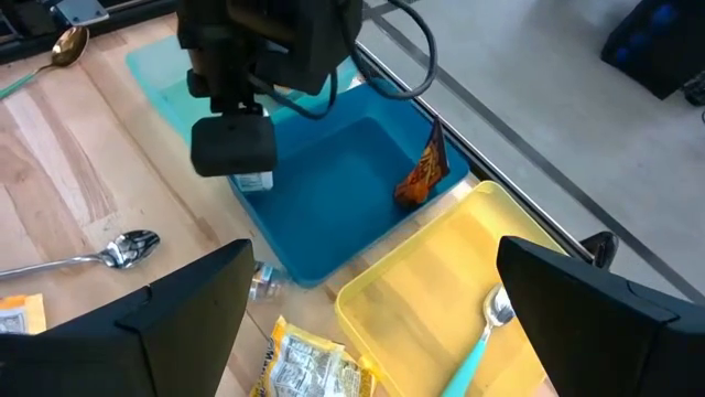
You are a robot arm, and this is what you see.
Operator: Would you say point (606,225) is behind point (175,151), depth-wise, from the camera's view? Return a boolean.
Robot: true
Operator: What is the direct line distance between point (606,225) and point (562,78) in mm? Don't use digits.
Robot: nine hundred forty-seven millimetres
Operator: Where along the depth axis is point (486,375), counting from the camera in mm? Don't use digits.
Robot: three hundred ninety-six millimetres
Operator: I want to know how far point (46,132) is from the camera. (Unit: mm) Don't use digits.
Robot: four hundred forty-three millimetres
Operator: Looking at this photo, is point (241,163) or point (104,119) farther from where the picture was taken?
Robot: point (104,119)
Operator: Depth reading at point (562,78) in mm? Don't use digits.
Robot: two thousand ninety-one millimetres
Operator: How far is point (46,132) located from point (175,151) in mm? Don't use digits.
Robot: one hundred fifty-six millimetres
